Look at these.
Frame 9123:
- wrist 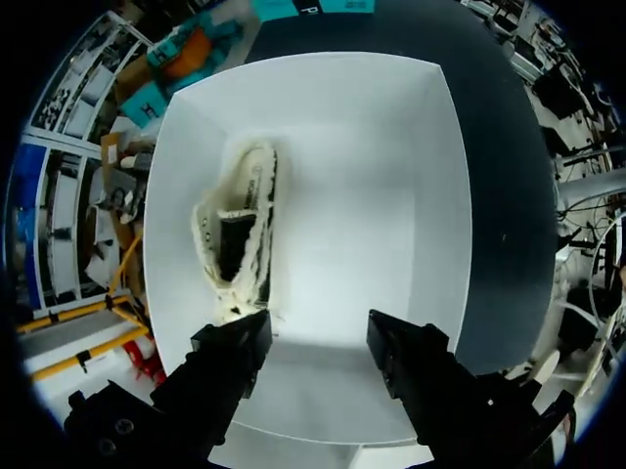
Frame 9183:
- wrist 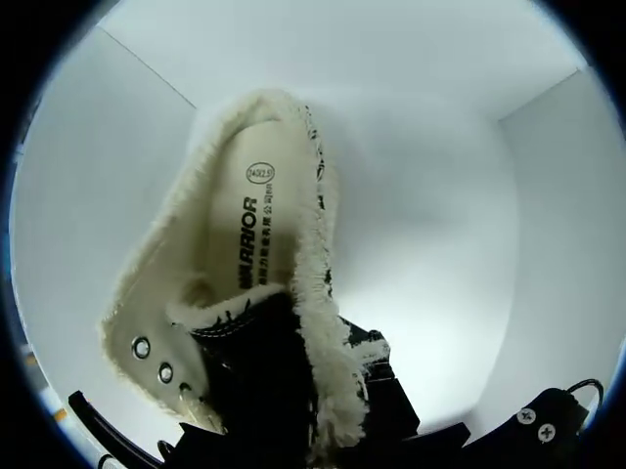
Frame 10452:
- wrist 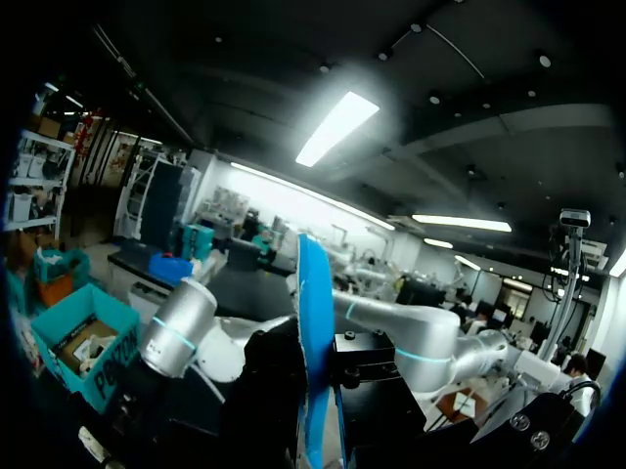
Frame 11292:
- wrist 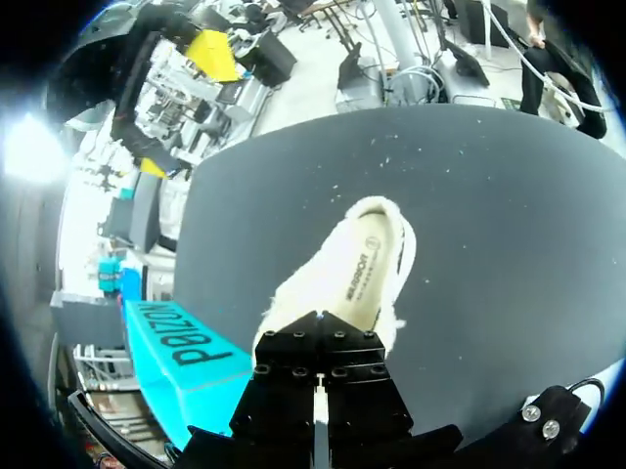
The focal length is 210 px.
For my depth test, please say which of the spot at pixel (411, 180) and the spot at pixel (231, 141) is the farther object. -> The spot at pixel (231, 141).
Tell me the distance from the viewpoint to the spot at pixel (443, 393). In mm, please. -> 155 millimeters.
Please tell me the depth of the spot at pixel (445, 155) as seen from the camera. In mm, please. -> 197 millimeters.
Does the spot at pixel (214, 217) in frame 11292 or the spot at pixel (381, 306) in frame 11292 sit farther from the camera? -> The spot at pixel (214, 217) in frame 11292.
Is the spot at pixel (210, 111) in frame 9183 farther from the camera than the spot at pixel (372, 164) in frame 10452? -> No.
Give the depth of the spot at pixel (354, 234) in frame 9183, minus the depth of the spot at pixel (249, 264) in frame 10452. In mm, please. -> -2050 millimeters.
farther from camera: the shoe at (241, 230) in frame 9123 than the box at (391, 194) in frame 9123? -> No.
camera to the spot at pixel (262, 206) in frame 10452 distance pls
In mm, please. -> 6453 millimeters.
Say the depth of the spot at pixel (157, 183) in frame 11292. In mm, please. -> 813 millimeters.
